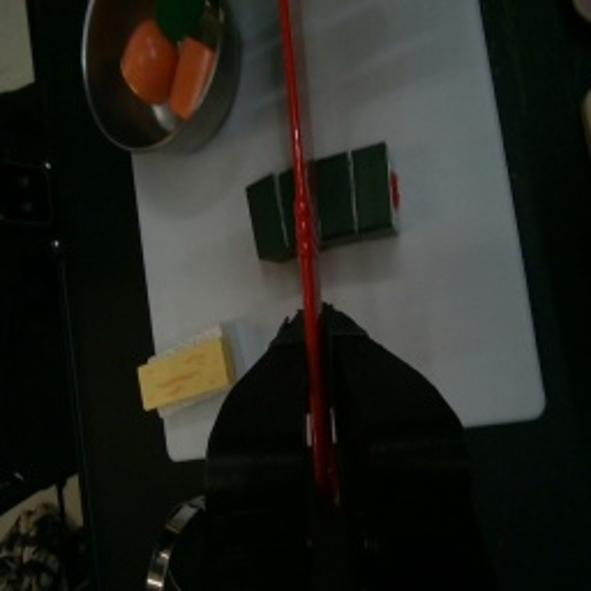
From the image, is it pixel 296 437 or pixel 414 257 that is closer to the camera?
pixel 296 437

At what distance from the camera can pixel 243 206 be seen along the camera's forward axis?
0.917 feet

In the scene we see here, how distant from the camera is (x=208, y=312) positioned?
0.944ft

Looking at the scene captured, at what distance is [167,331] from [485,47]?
275 millimetres

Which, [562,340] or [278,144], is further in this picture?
[278,144]

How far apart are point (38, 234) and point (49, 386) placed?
0.368 feet

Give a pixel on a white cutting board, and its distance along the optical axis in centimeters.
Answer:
(439,289), 22.7 centimeters

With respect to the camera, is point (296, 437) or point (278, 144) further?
point (278, 144)

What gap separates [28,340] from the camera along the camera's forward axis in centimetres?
36.4

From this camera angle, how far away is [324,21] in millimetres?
260

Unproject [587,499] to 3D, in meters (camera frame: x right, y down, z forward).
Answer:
(0.161, 0.084, 0.197)

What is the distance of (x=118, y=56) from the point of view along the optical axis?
0.282 metres

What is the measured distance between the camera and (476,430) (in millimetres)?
218

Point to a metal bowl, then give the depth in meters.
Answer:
[130,105], 0.286 meters

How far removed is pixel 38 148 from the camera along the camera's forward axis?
35.7cm

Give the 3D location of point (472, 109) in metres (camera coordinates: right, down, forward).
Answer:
(0.111, -0.087, 0.223)

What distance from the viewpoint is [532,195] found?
211 mm

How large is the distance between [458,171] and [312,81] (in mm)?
113

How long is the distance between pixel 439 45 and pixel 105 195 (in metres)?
0.293

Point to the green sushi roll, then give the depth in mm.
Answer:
[347, 202], 211 mm
